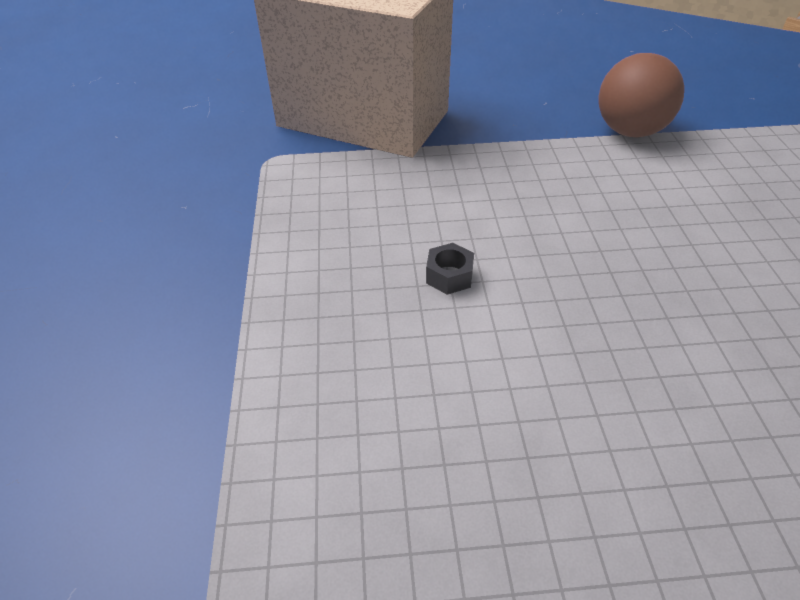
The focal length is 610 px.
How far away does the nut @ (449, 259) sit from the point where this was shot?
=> 26.4 cm
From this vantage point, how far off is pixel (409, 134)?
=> 31.6 cm
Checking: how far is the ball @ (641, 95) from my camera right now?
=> 30.7 cm
